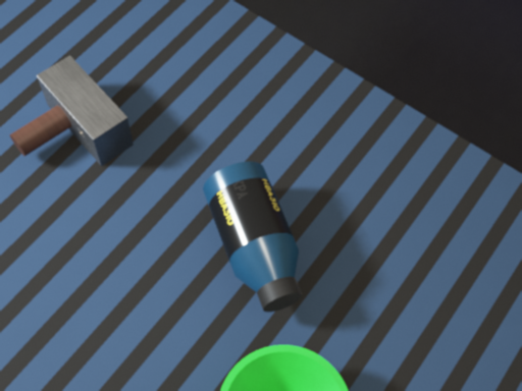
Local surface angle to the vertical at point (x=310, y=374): 40 degrees
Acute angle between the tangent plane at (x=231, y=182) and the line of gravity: 75 degrees
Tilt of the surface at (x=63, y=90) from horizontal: 0 degrees
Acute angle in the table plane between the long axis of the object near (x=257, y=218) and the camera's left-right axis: 70 degrees
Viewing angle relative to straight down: 28 degrees
